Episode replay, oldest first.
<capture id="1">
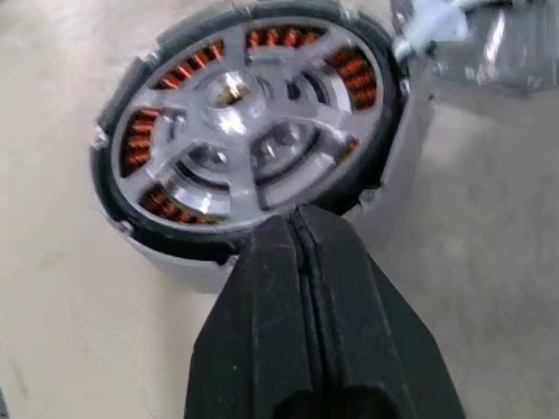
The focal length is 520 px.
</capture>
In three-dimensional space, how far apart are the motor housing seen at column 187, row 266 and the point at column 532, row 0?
approx. 4.1 inches
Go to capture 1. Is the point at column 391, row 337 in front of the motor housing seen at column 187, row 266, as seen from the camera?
yes
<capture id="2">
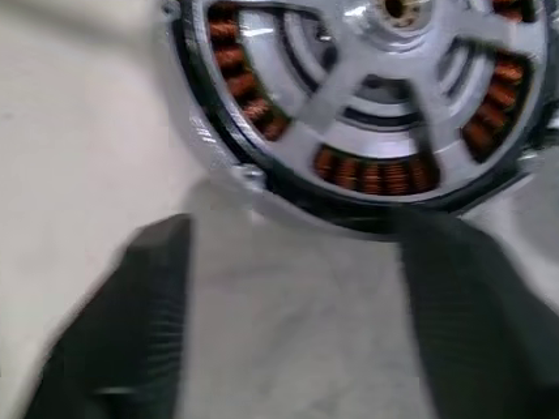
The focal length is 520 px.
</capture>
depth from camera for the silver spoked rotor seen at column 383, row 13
approx. 4.3 inches
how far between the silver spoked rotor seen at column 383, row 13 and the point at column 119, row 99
approx. 2.5 inches
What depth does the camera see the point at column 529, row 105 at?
approx. 4.7 inches
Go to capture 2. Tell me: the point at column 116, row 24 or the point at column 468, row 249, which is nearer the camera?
the point at column 468, row 249
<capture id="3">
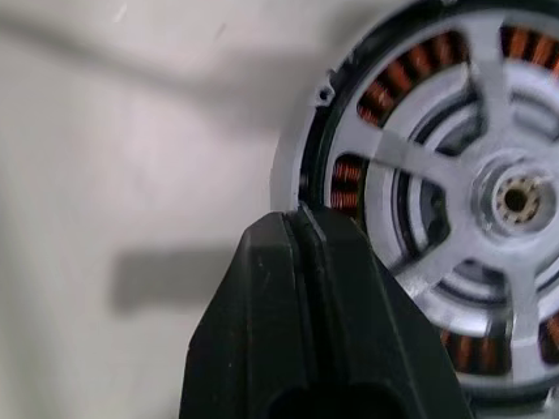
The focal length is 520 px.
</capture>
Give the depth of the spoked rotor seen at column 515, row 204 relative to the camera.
approx. 5.0 inches
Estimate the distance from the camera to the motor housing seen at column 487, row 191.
approx. 4.9 inches
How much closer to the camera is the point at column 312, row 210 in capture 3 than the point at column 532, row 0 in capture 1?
1.1 inches
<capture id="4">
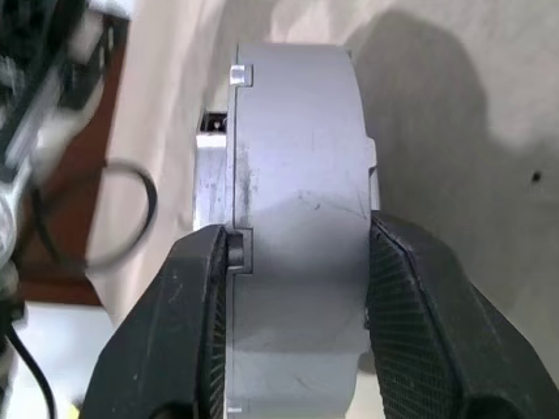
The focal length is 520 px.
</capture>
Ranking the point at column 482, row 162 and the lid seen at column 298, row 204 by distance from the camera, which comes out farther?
the point at column 482, row 162
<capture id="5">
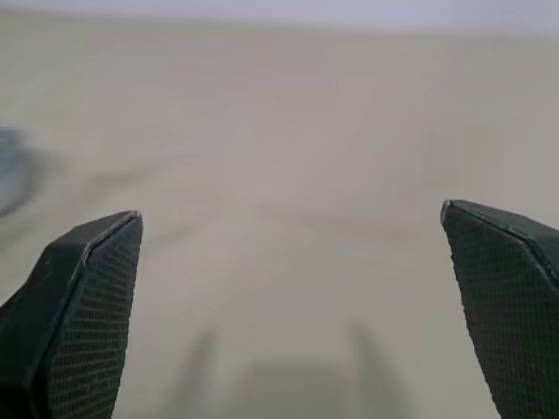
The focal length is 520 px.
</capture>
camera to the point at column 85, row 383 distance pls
approx. 2.7 inches
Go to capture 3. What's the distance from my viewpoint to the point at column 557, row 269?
approx. 5.2 inches
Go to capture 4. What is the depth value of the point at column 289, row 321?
approx. 3.7 inches
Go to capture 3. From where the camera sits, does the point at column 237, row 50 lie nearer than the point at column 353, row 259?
no
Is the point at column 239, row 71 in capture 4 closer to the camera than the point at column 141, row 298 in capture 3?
yes
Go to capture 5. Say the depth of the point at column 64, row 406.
approx. 2.5 inches
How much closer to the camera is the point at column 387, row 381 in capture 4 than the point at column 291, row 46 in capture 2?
0.9 inches
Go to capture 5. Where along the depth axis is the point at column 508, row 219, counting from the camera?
approx. 3.4 inches
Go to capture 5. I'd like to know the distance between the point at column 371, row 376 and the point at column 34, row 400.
approx. 7.2 inches
